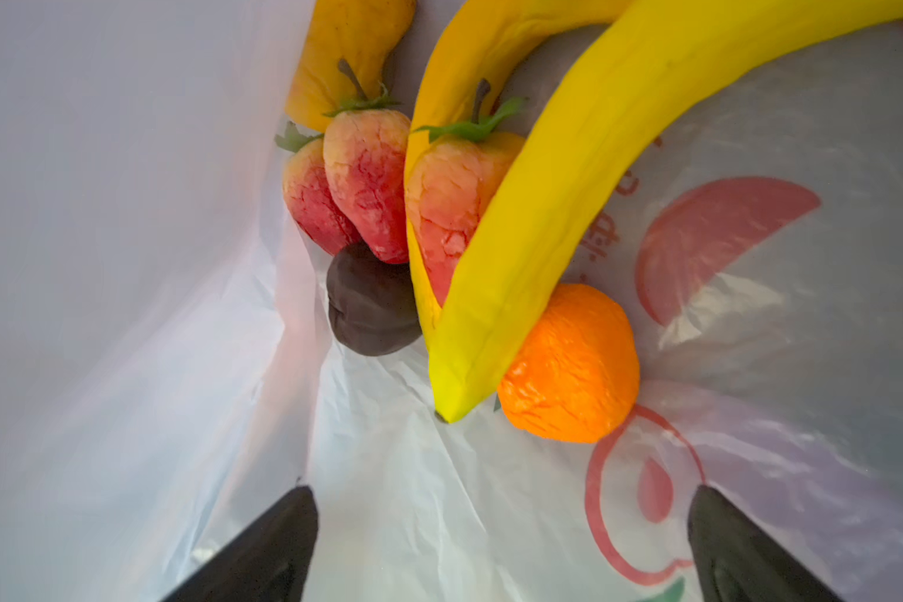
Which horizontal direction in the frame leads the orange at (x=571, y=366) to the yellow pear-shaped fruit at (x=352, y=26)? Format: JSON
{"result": "left"}

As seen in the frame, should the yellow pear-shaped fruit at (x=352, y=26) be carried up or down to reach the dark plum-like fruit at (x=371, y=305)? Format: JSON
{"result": "down"}

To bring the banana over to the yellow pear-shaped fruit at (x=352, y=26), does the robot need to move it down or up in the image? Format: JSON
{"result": "up"}

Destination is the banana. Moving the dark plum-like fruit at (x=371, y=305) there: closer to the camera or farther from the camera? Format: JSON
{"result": "closer"}

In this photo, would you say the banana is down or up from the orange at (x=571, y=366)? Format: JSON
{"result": "up"}

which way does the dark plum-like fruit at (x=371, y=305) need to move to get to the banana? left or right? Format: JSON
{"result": "right"}

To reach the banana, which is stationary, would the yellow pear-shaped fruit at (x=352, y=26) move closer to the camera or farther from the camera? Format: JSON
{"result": "closer"}

